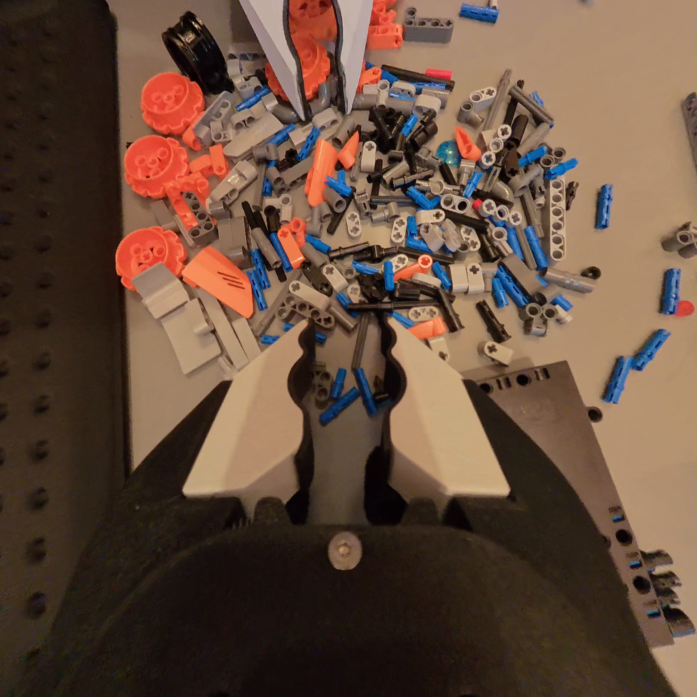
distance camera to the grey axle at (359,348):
0.15 m.
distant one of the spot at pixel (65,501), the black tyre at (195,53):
The black tyre at (195,53).
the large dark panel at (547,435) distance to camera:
0.12 m.
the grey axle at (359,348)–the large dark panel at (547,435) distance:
0.09 m.
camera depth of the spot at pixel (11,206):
0.17 m.
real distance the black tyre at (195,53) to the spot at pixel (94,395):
0.20 m.
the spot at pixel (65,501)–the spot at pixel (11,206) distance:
0.17 m.
